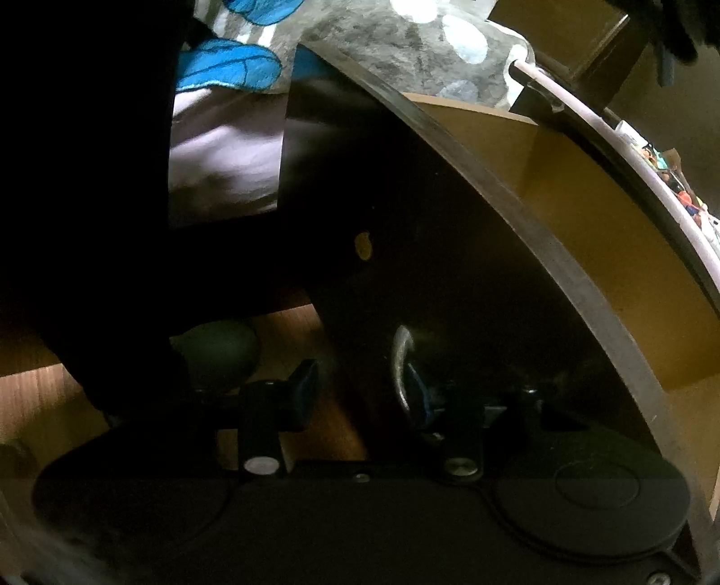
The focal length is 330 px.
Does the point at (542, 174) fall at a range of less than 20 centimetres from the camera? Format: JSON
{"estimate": false}
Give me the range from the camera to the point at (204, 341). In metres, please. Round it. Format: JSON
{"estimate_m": 0.39}
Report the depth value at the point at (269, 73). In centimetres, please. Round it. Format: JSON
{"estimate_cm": 23}
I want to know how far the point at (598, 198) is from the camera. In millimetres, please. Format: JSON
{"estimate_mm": 272}
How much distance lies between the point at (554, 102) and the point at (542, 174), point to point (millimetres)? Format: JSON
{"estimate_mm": 86}
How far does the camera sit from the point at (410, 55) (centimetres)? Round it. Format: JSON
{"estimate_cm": 30}
